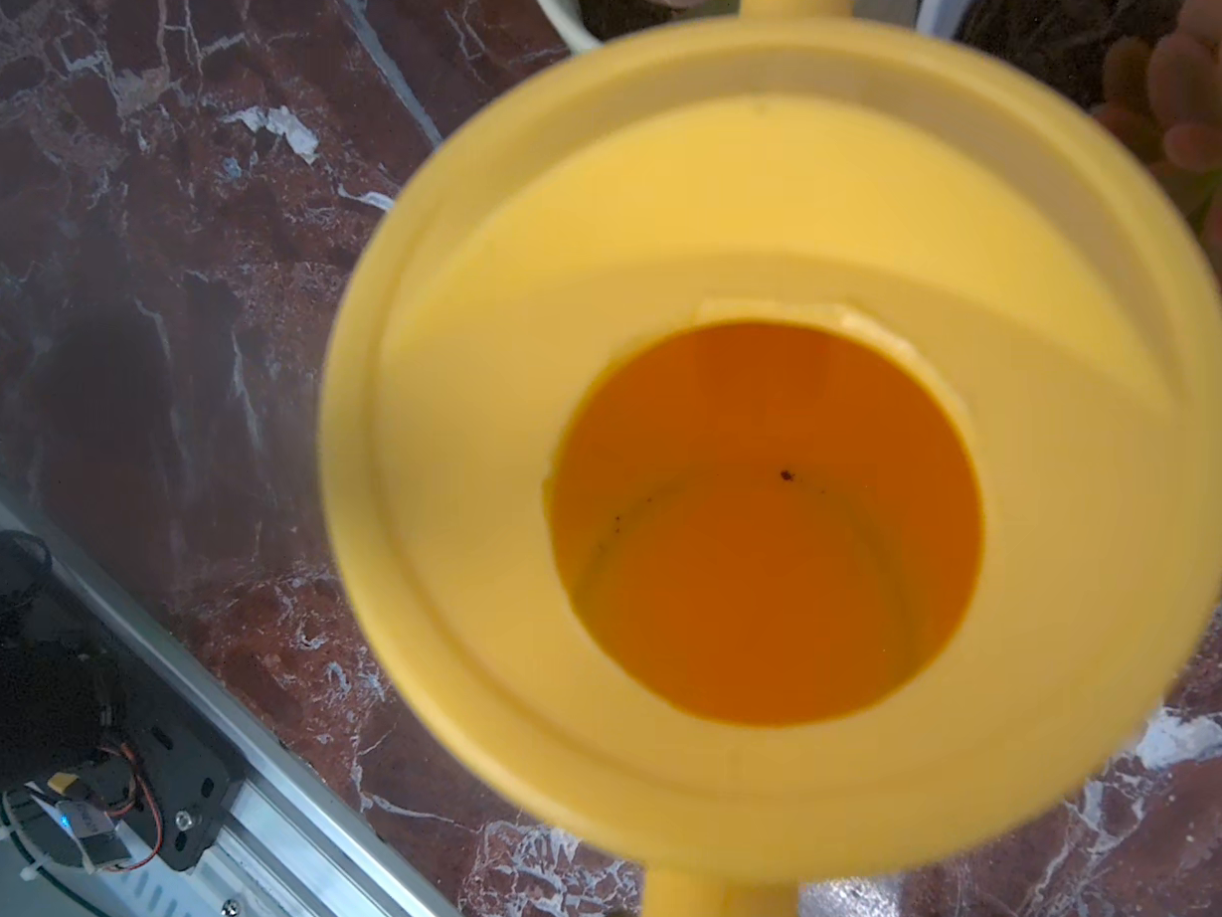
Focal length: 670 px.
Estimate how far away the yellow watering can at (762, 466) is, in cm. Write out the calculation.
Physical size ≈ 8.8 cm
Edges: (485, 780), (1077, 111)
Size in the image = √((1077 − 485)² + (780 − 111)²) = 893 px
Distance = focal length × physical size ÷ size in the image = 670 × 8.8 ÷ 893 = 6.6 cm
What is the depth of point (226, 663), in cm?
34.3
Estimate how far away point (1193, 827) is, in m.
0.24
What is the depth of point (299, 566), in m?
0.33
